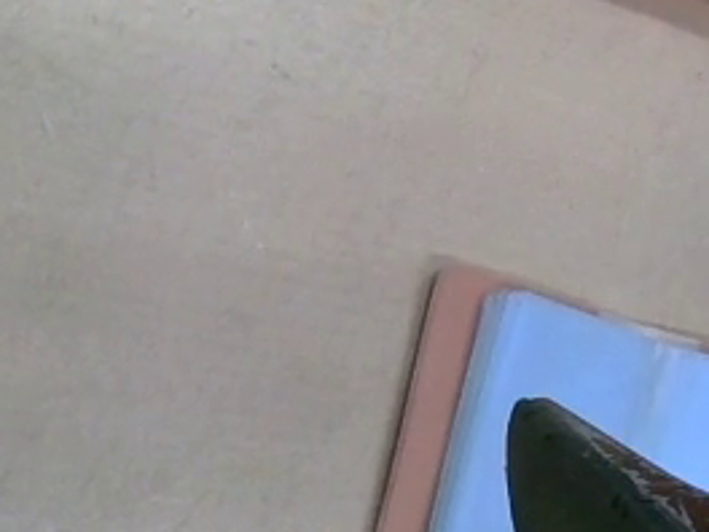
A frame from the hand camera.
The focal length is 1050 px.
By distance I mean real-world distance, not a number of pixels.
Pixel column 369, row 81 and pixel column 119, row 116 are seven centimetres apart.
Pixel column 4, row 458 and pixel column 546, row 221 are seventeen centimetres apart.
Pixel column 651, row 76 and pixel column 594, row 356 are nine centimetres apart.
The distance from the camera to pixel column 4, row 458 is twenty-three centimetres.
